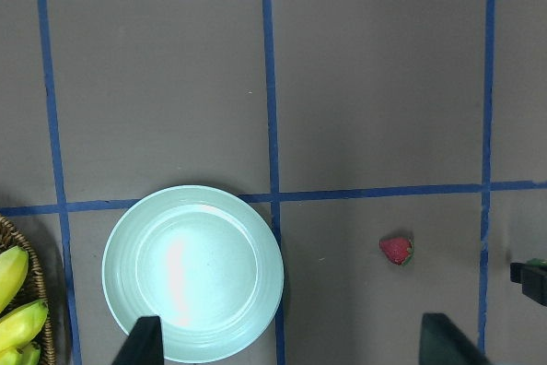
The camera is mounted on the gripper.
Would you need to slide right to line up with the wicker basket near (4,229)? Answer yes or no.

No.

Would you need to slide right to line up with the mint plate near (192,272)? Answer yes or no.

No.

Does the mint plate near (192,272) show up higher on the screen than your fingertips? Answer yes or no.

Yes.

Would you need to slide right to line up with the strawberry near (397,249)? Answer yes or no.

Yes.

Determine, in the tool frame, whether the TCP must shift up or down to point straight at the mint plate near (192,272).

In the tool frame, the vertical direction toward the mint plate near (192,272) is down.

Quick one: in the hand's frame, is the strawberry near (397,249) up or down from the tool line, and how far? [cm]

The up/down offset of the strawberry near (397,249) from the tool axis, in the tool frame, is 5.7 centimeters down.

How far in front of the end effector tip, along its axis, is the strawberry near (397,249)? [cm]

Roughly 30.8 centimeters.

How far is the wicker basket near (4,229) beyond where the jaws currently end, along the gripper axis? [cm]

Looks like 28.9 centimeters.

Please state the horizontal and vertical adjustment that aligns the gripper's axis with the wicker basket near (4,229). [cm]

The gripper should go 28.9 centimeters to the left and 3.2 centimeters down.

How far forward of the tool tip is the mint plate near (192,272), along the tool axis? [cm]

31.4 centimeters.

